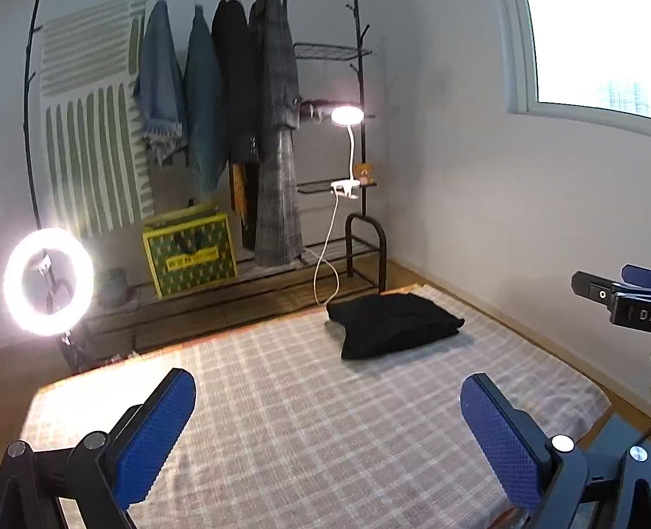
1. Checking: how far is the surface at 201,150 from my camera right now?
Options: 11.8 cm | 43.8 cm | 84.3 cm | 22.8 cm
84.3 cm
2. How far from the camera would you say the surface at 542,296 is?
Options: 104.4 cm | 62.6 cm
104.4 cm
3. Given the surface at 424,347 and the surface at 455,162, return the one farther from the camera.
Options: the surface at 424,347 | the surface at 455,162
the surface at 455,162
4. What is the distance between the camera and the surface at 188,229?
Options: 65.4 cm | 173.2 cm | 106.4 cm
106.4 cm
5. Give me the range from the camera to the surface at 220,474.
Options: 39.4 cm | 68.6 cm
39.4 cm
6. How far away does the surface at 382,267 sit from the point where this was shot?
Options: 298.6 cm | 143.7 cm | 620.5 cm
143.7 cm
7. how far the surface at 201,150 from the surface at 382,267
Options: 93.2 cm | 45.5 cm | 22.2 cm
93.2 cm
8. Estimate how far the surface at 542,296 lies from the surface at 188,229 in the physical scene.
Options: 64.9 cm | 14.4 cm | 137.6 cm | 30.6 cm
137.6 cm
